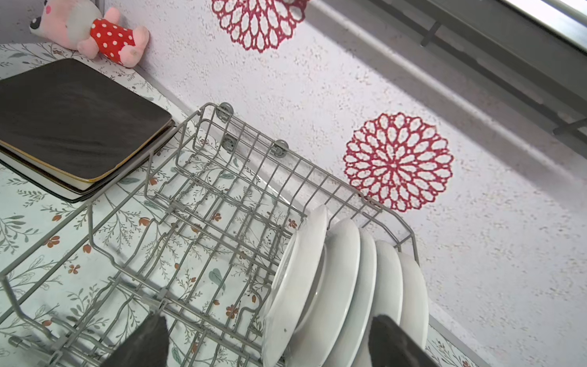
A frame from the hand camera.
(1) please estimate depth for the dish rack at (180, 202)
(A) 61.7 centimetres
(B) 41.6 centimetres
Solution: (B)
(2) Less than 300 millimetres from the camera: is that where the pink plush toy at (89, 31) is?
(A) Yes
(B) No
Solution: (B)
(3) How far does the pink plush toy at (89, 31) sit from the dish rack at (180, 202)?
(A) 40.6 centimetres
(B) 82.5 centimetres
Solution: (A)
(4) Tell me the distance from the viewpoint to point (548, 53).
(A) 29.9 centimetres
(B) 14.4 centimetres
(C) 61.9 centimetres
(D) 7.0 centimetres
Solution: (A)
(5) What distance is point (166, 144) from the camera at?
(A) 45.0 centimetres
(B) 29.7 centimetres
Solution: (A)
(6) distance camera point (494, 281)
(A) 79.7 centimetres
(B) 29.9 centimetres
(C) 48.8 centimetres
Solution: (C)
